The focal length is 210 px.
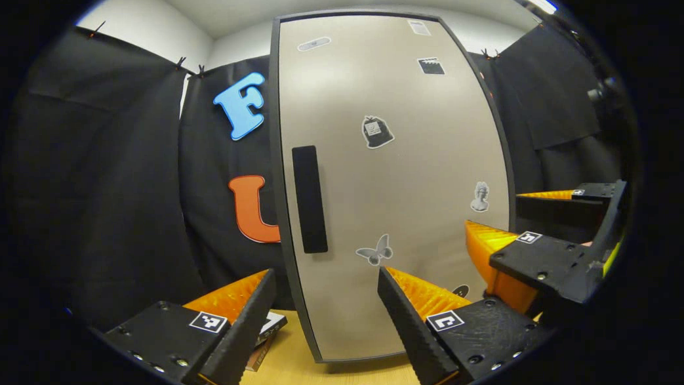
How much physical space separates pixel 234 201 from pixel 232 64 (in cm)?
79.7

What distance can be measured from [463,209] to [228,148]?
32.21 inches

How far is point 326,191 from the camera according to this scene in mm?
258

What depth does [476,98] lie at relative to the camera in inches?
10.32

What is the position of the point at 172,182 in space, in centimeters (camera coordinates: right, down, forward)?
(-70.5, -3.2, 66.3)

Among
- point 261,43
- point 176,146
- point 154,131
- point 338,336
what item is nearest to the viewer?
point 338,336

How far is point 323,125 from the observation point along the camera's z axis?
262 millimetres

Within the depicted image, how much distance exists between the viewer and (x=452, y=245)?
0.836 feet

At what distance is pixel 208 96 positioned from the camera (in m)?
0.756

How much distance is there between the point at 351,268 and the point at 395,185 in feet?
0.432

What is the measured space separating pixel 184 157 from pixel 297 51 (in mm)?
767

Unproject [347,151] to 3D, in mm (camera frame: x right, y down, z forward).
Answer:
(7, -59, 261)

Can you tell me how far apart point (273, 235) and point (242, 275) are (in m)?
0.243

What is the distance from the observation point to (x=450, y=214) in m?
0.257

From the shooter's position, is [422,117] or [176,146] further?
[176,146]

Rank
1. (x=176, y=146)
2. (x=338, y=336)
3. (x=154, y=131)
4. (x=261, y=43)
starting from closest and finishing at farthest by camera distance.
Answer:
(x=338, y=336) < (x=154, y=131) < (x=176, y=146) < (x=261, y=43)

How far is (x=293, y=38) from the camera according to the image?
0.268 metres

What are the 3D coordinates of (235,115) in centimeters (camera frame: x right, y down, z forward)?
(-45.1, -36.5, 75.3)

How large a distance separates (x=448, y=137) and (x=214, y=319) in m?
0.324

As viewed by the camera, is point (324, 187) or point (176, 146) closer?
point (324, 187)

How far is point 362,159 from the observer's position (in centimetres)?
26.0

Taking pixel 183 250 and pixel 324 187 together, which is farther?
pixel 183 250

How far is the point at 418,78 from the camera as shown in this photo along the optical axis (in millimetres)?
264
